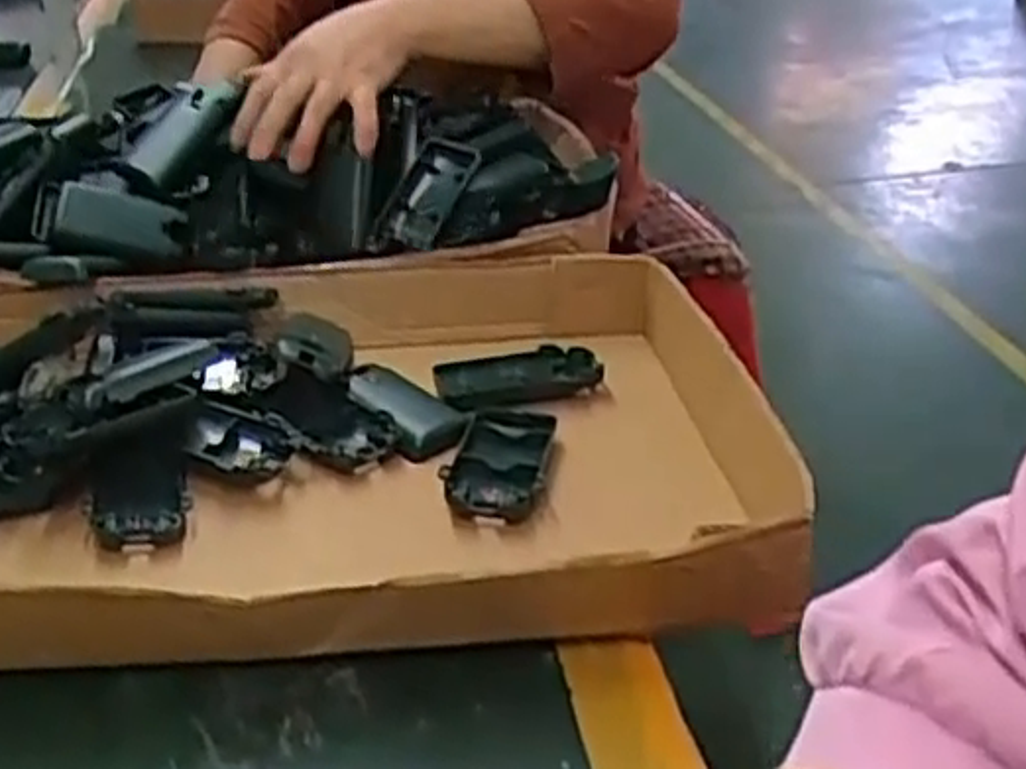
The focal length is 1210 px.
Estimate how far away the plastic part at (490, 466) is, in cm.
62.9
